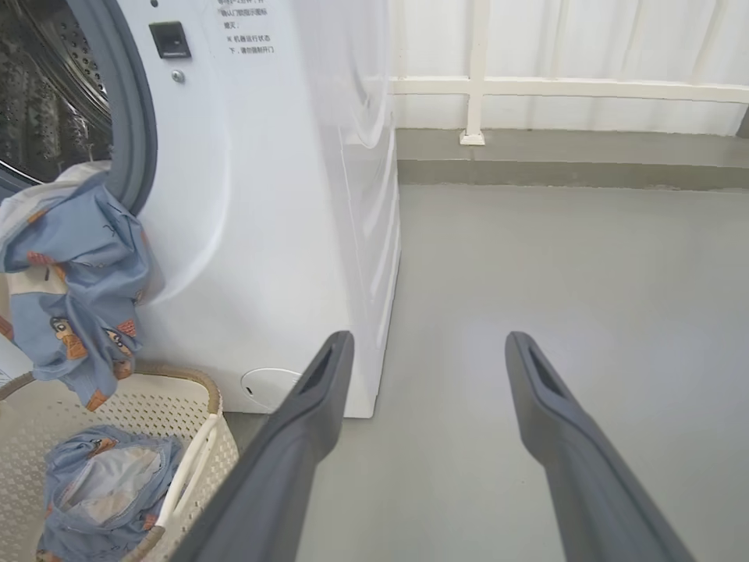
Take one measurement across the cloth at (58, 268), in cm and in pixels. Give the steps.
Actual span ≈ 19.6 cm
Edge pixels: (18, 193), (118, 379)
Apparent span = √((118 - 18)² + (379 - 193)²) = 211 px
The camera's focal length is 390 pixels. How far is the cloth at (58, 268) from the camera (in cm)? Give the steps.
Depth = focal length · actual span / apparent span = 390 · 19.6 / 211 = 36.2 cm
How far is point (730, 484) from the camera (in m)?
0.449
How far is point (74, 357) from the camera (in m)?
0.346
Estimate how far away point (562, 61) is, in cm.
98.3
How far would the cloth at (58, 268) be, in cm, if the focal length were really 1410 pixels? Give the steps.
Depth = focal length · actual span / apparent span = 1410 · 19.6 / 211 = 131.0 cm
